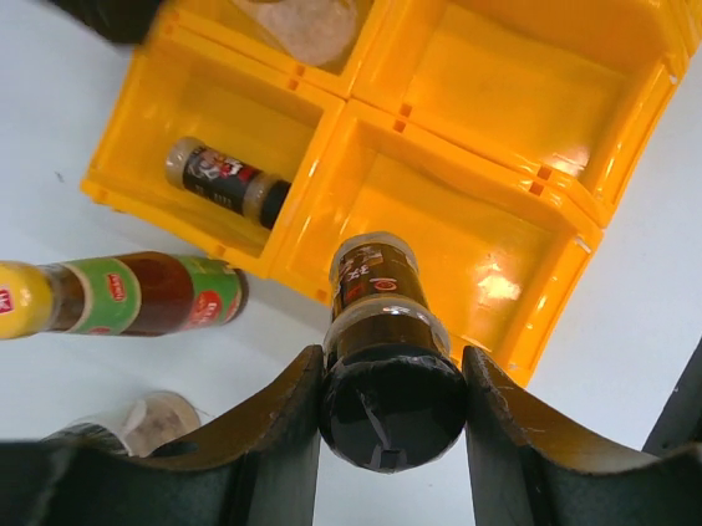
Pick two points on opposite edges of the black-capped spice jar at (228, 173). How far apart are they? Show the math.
Actual size ≈ 3.5 cm
Edge pixels: (215, 203), (236, 158)
Size in the image = √((236 - 215)² + (203 - 158)²) = 50 px
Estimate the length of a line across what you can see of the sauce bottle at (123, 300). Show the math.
Actual size ≈ 4.3 cm
Edge pixels: (122, 254), (124, 335)
Size in the image = √((124 - 122)² + (335 - 254)²) = 81 px
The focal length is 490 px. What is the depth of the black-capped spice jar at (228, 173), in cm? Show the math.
Distance from the camera = focal length · actual size / size in the image = 490 · 3.5 / 50 = 34.3 cm
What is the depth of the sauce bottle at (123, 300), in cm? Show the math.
Distance from the camera = focal length · actual size / size in the image = 490 · 4.3 / 81 = 26.0 cm
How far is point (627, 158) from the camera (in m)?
0.31
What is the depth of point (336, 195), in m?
0.32
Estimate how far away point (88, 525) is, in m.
0.04
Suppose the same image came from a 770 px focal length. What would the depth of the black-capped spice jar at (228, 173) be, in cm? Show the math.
Distance from the camera = focal length · actual size / size in the image = 770 · 3.5 / 50 = 53.9 cm
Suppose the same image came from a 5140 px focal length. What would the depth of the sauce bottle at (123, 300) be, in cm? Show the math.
Distance from the camera = focal length · actual size / size in the image = 5140 · 4.3 / 81 = 272.9 cm
